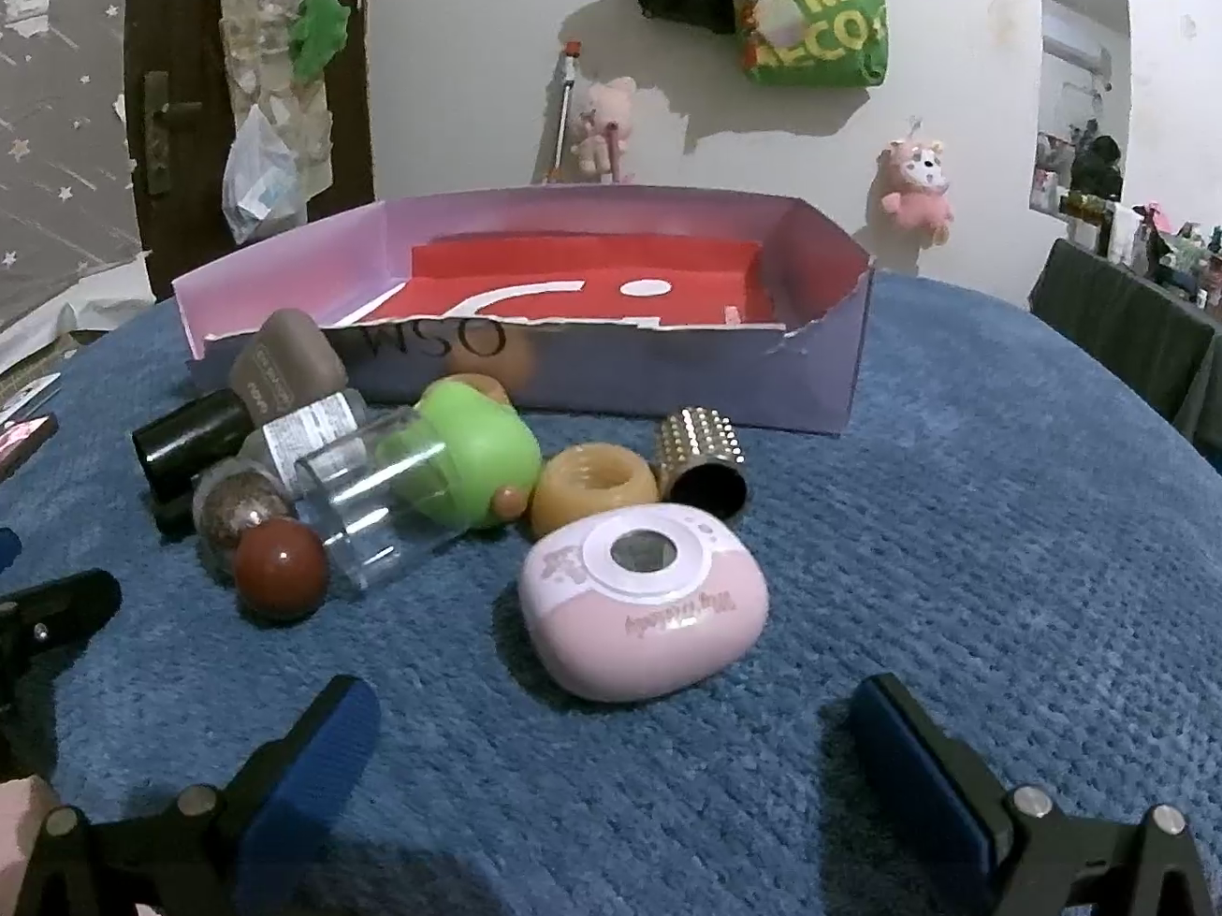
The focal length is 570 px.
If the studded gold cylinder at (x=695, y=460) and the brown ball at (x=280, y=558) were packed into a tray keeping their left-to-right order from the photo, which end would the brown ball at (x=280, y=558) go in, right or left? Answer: left
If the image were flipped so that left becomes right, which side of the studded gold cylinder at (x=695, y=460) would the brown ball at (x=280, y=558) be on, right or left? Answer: right
